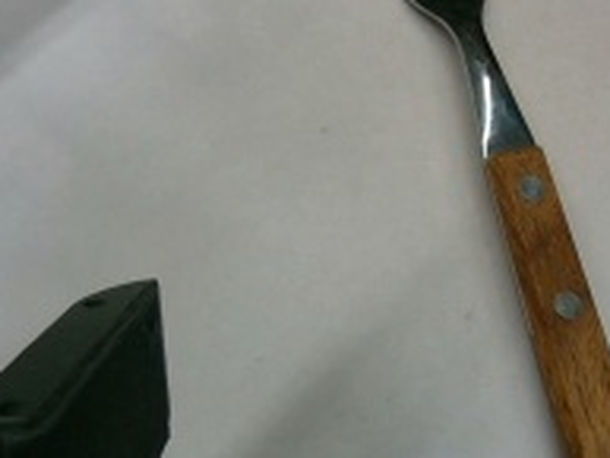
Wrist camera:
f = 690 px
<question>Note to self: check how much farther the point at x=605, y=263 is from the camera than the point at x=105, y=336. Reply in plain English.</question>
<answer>Compared with the point at x=105, y=336, the point at x=605, y=263 is farther from the lens by 3 in.</answer>
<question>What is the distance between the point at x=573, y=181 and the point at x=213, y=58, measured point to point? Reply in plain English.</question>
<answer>The Euclidean distance from the point at x=573, y=181 to the point at x=213, y=58 measures 4 in.</answer>
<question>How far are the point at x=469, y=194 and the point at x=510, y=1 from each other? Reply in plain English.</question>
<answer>The straight-line distance between the point at x=469, y=194 and the point at x=510, y=1 is 2 in.</answer>
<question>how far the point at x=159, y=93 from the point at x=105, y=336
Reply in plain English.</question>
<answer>The distance of the point at x=159, y=93 from the point at x=105, y=336 is about 4 in.</answer>
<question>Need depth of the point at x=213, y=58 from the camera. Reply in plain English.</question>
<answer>The camera is separated from the point at x=213, y=58 by 7 in.</answer>
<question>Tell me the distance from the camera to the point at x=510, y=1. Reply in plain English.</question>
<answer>The distance from the camera to the point at x=510, y=1 is 7 in.</answer>
